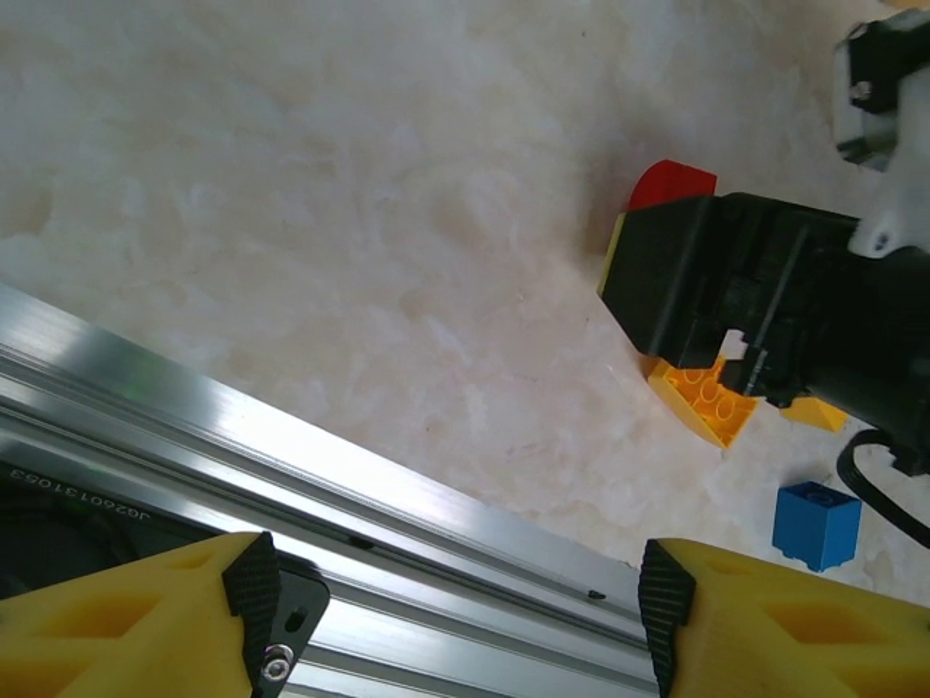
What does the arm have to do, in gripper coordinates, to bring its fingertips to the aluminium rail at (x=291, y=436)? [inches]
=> left: 2.6, down: 2.3 and forward: 4.7
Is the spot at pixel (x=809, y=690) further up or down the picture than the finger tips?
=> Down.
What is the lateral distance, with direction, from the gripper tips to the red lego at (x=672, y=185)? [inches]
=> right: 3.6
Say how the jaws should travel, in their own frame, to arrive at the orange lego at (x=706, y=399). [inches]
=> right: 4.8, down: 2.8 and forward: 6.9
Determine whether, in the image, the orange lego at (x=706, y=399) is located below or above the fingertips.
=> Above.
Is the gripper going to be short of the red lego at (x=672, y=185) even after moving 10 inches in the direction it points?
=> No.
